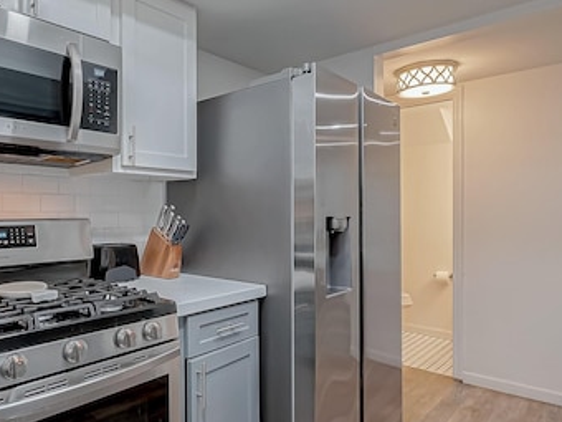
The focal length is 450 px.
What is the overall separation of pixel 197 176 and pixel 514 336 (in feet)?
8.32

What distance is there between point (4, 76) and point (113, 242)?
0.99m

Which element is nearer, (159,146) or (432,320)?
(159,146)

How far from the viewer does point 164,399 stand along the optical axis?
146 cm

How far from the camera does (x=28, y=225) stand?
5.51 ft

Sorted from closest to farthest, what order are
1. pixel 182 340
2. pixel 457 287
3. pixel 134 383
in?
pixel 134 383, pixel 182 340, pixel 457 287

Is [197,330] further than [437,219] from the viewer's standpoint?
No

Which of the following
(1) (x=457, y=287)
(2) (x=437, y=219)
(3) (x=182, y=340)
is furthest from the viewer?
(2) (x=437, y=219)

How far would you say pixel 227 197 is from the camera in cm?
210

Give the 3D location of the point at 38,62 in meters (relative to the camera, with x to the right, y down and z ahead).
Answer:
(-0.82, -0.50, 1.40)

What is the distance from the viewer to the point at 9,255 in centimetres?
159

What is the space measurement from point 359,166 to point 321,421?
1112mm

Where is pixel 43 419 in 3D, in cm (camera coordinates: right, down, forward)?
(-62, 55, 109)

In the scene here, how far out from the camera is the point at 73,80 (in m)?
1.44

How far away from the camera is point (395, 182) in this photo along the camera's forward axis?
2565mm

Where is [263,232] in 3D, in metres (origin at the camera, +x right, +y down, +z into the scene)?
(-0.09, 0.09, 1.97)

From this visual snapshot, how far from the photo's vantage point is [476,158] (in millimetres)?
3590

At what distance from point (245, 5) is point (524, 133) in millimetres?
2216

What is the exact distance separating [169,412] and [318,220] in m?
0.92

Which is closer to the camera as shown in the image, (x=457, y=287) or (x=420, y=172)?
(x=457, y=287)

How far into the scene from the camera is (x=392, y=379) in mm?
2506

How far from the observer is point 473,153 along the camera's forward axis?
3.60 meters

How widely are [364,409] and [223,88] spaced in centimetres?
199
